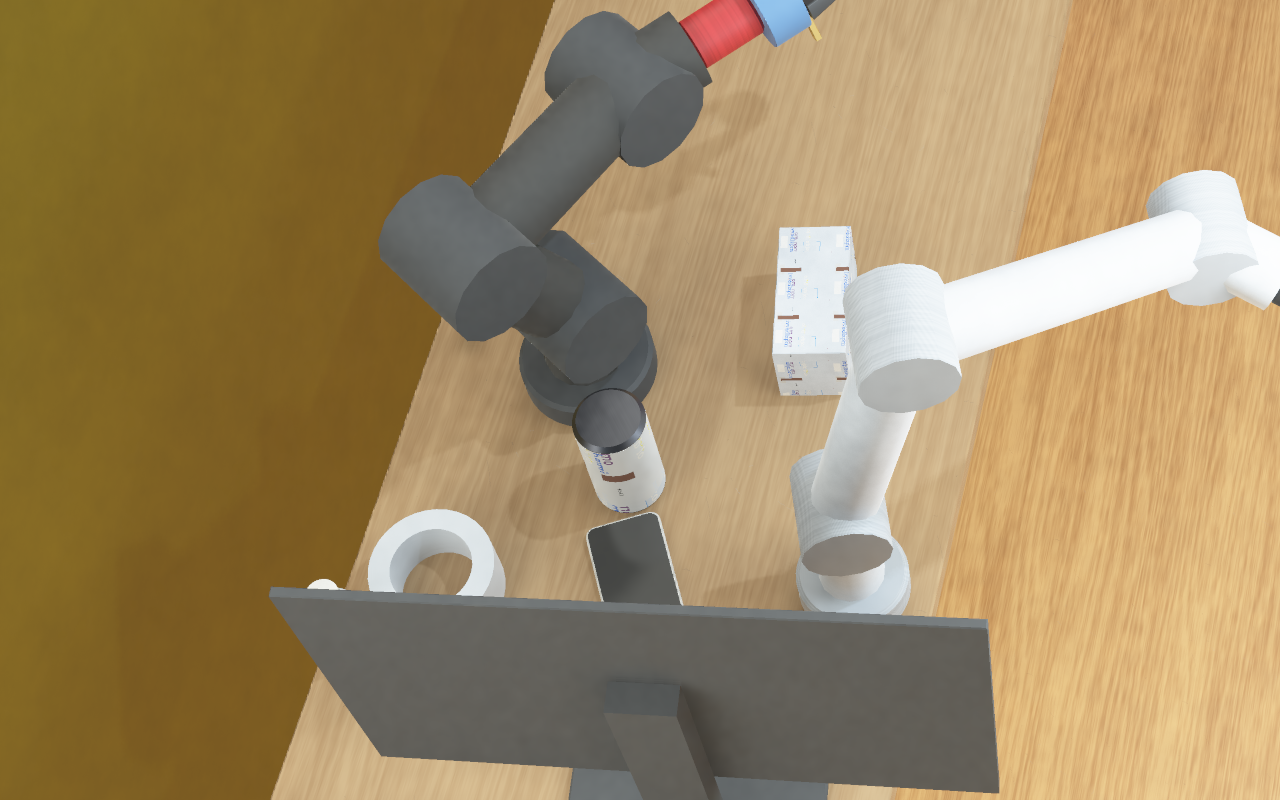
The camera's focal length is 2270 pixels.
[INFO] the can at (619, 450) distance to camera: 1.97 metres
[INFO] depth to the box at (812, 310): 2.06 metres
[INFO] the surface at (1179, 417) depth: 3.07 metres
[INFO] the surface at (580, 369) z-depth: 2.04 metres
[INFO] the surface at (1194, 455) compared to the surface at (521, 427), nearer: The surface at (521, 427)
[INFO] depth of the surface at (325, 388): 2.78 metres
